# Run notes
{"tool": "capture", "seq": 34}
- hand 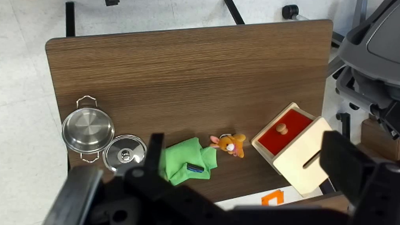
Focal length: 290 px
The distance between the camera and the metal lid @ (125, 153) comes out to 643 mm.
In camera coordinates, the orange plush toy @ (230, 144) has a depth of 678 mm.
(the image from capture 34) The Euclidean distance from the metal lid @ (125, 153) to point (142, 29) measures 770 mm.
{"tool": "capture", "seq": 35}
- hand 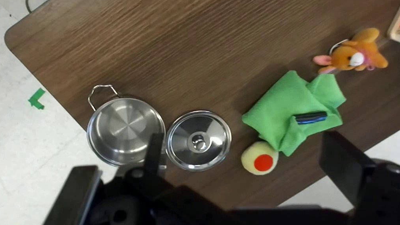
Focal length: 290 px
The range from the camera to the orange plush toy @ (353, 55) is 378 mm.
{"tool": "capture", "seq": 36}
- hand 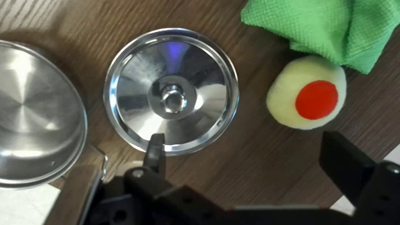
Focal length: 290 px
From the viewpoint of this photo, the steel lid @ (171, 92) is 216 mm away.
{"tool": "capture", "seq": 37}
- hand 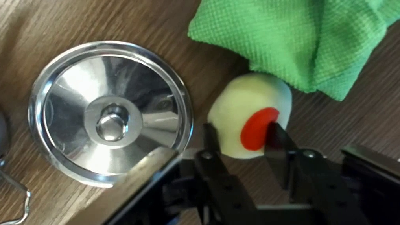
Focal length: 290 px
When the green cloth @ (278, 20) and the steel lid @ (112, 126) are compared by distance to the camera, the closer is the green cloth.
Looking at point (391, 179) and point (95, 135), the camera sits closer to point (391, 179).
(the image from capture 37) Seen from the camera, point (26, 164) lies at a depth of 196 mm.
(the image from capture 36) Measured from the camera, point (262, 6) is 173 mm away.
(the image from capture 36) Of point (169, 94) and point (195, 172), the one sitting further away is point (195, 172).
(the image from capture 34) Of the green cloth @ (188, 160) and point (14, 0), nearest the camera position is the green cloth @ (188, 160).
